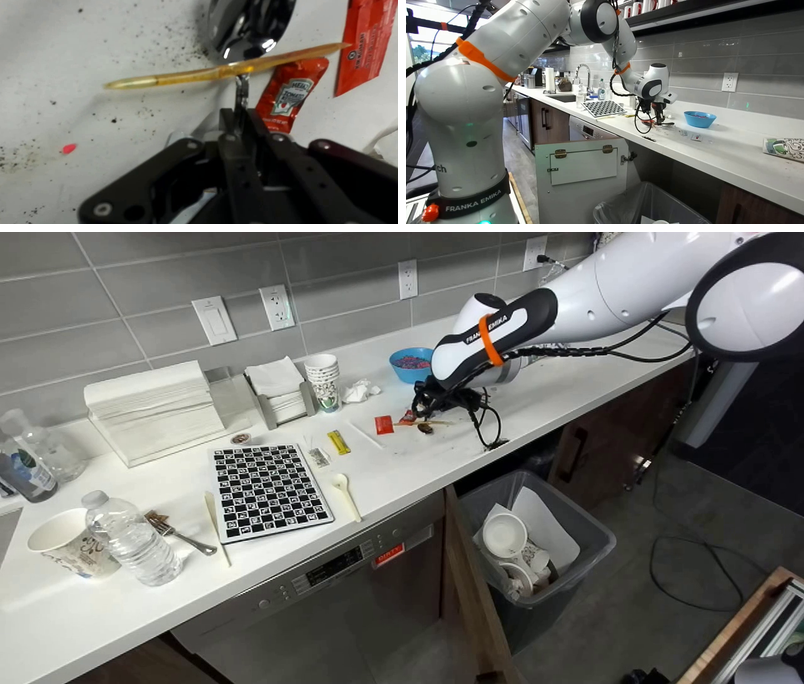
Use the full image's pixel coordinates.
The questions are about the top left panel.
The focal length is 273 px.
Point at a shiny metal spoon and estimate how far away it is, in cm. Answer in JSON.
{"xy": [252, 11], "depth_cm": 12.9}
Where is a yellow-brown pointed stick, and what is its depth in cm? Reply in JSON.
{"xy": [186, 76], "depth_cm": 15.1}
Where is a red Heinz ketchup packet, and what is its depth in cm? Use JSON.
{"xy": [291, 97], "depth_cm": 19.1}
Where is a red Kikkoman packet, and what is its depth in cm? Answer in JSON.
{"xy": [370, 30], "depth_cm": 19.6}
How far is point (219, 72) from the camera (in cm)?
15.3
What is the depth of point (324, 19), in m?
0.174
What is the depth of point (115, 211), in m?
0.083
